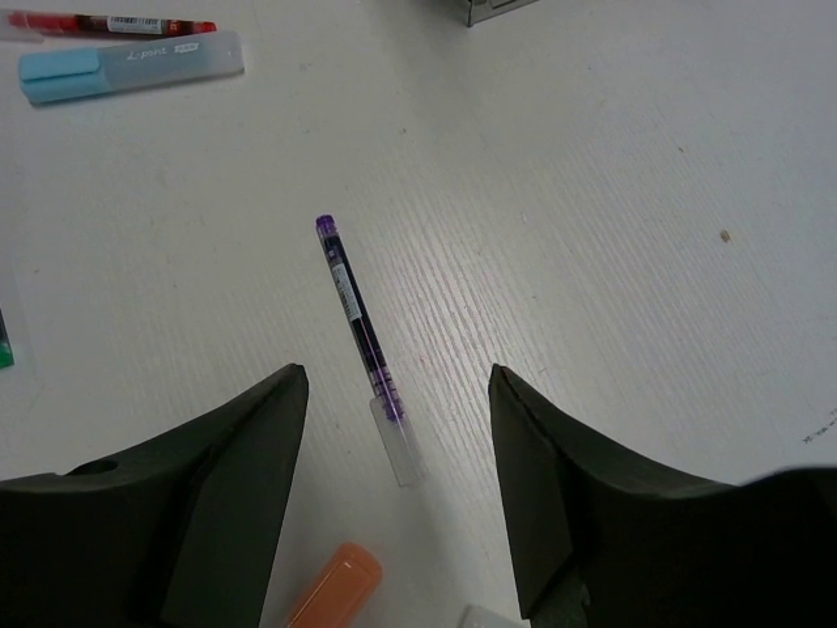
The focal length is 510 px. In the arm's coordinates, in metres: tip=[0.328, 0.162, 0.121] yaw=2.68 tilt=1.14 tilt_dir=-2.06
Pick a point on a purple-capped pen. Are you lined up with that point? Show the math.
Purple-capped pen: at (387, 408)
Going straight down, the gripper lands at: (394, 408)
Error right in the picture ≈ -0.003 m
Error up in the picture ≈ 0.000 m
Picture right, in the arm's axes = (cos(yaw), sin(yaw)) = (cos(2.68), sin(2.68)) = (-0.895, 0.445)
Picture up, in the arm's axes = (-sin(yaw), cos(yaw)) = (-0.445, -0.895)
Move = error right * picture right + error up * picture up = -0.003 * (-0.895, 0.445) + 0.000 * (-0.445, -0.895) = (0.003, -0.001) m
New position = tip + move = (0.328, 0.162) + (0.003, -0.001) = (0.331, 0.161) m
Distance to move = sqrt(0.003^2 + (-0.001)^2) = 0.003 m
Lined up (within 0.02 m)? 0.003 < 0.02, so yes
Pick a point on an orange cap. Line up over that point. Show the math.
Orange cap: at (347, 581)
Going straight down, the gripper lands at: (394, 408)
Error right in the picture ≈ -0.019 m
Error up in the picture ≈ -0.076 m
Picture right, in the arm's axes = (cos(yaw), sin(yaw)) = (cos(2.68), sin(2.68)) = (-0.895, 0.445)
Picture up, in the arm's axes = (-sin(yaw), cos(yaw)) = (-0.445, -0.895)
Move = error right * picture right + error up * picture up = -0.019 * (-0.895, 0.445) + (-0.076) * (-0.445, -0.895) = (0.051, 0.060) m
New position = tip + move = (0.328, 0.162) + (0.051, 0.060) = (0.379, 0.222) m
Distance to move = sqrt(0.051^2 + 0.060^2) = 0.079 m
Already lined up (within 0.02 m)? 0.079 >= 0.02, so no
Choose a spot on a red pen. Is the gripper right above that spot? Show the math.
Red pen: at (47, 22)
Going straight down, the gripper lands at: (394, 408)
Error right in the picture ≈ -0.202 m
Error up in the picture ≈ 0.212 m
Picture right, in the arm's axes = (cos(yaw), sin(yaw)) = (cos(2.68), sin(2.68)) = (-0.895, 0.445)
Picture up, in the arm's axes = (-sin(yaw), cos(yaw)) = (-0.445, -0.895)
Move = error right * picture right + error up * picture up = -0.202 * (-0.895, 0.445) + 0.212 * (-0.445, -0.895) = (0.086, -0.280) m
New position = tip + move = (0.328, 0.162) + (0.086, -0.280) = (0.414, -0.118) m
Distance to move = sqrt(0.086^2 + (-0.280)^2) = 0.293 m
Lined up (within 0.02 m)? 0.293 >= 0.02, so no
